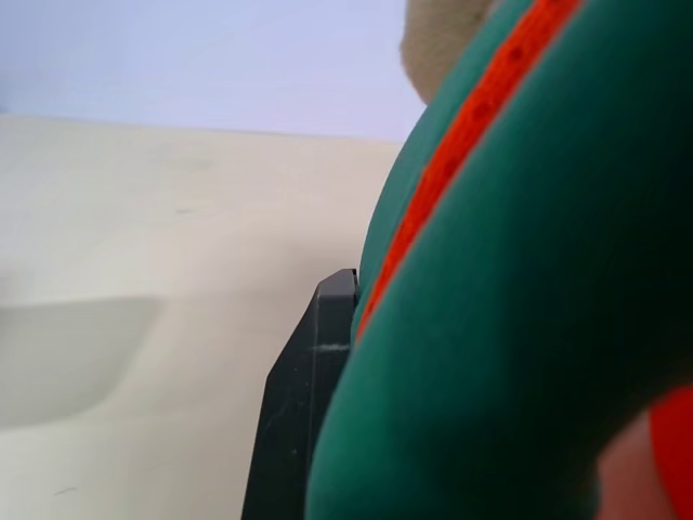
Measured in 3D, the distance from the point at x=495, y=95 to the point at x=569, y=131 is 1 cm.
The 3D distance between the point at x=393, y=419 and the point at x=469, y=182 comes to 4 cm.
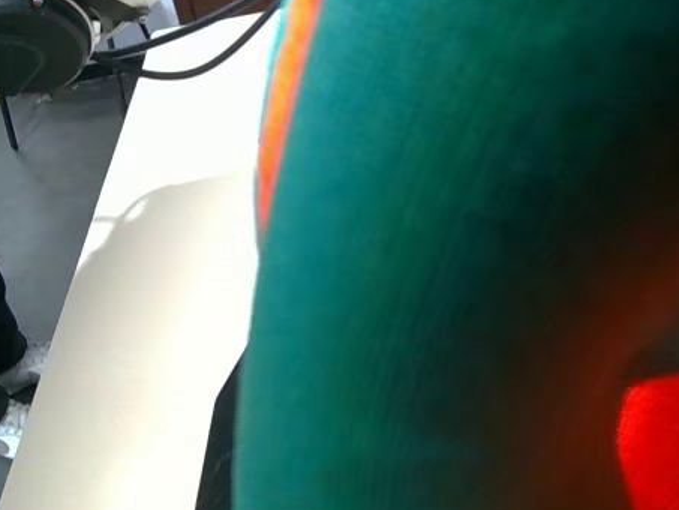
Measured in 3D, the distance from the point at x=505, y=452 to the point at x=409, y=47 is 4 cm.
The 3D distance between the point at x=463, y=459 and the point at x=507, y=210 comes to 3 cm.
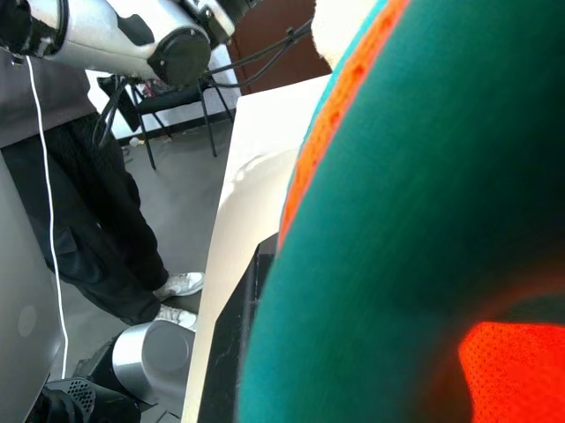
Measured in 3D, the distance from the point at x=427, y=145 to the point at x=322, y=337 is 4 cm.
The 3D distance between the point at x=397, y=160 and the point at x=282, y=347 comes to 4 cm.
